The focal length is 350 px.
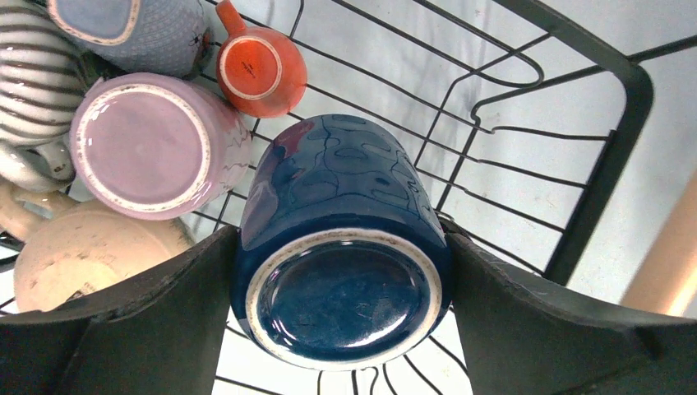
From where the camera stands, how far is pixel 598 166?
0.611ft

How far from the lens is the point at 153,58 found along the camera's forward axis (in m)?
0.20

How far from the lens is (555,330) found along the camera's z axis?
6.8 cm

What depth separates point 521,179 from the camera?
0.34 meters

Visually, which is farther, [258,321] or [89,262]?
[89,262]

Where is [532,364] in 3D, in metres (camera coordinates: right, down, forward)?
(0.040, 0.036, 0.077)

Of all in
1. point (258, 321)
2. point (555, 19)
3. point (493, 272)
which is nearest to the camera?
point (493, 272)

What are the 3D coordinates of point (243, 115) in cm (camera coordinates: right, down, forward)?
(-8.6, -6.7, 28.3)

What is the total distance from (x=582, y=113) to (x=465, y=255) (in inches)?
11.61

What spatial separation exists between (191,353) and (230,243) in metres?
0.04

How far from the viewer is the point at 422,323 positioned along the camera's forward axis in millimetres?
128

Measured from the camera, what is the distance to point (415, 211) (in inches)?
4.70

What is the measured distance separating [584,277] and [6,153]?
485 mm

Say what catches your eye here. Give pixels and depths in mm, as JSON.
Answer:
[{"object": "wooden handle", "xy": [666, 263], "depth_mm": 143}, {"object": "orange cup", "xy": [259, 70], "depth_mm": 223}, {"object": "dish rack", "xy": [608, 164], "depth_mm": 183}, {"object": "mauve cup", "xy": [148, 144], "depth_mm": 196}, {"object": "navy cup", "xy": [337, 181], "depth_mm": 122}]

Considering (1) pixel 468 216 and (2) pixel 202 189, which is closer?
(2) pixel 202 189

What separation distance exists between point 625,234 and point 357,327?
1.187 feet

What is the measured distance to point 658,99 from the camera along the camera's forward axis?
0.34 meters

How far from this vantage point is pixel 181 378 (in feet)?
0.29
